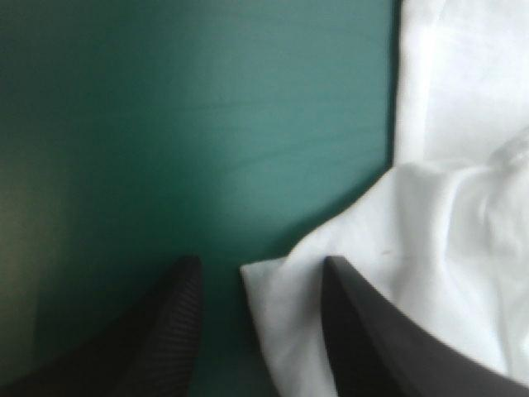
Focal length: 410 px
Relative to the jaws and in their own frame, the T-shirt located at column 430, row 248 is 5.3 cm to the right, 0.3 cm up and 1.5 cm forward.
